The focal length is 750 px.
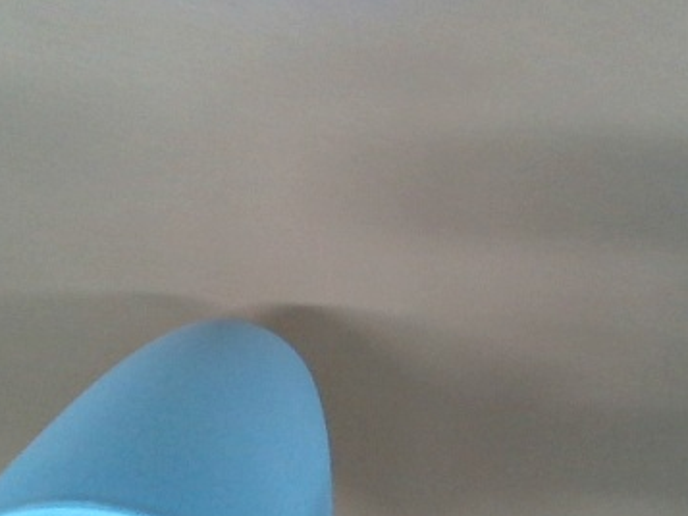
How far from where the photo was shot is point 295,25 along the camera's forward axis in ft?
0.740

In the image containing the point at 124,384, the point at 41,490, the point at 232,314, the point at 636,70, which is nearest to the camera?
the point at 41,490

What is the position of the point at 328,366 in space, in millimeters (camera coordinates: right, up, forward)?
(-5, -38, 255)

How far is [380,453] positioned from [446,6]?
14.9 centimetres

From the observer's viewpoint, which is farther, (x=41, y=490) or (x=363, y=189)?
(x=363, y=189)

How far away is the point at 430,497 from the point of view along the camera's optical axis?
267mm

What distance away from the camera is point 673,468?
257mm

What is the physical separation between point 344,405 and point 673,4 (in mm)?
161

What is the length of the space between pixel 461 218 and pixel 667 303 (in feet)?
0.244

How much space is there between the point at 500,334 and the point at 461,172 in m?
0.056

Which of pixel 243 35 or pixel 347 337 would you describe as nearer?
pixel 243 35

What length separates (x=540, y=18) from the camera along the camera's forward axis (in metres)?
0.220

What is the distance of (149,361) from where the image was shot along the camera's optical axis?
0.183m

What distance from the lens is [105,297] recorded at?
253mm

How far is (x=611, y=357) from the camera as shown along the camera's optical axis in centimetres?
24.7

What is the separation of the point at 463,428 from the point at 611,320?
0.206 ft

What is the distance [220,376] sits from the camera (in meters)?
0.177

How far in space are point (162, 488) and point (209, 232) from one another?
0.419 feet

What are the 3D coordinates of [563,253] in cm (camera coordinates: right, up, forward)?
(7.1, 0.1, 23.8)

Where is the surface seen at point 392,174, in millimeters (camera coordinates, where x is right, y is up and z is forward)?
(15, 25, 235)

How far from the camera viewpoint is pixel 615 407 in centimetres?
25.2

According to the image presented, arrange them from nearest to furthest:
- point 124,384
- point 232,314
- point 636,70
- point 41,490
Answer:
1. point 41,490
2. point 124,384
3. point 636,70
4. point 232,314
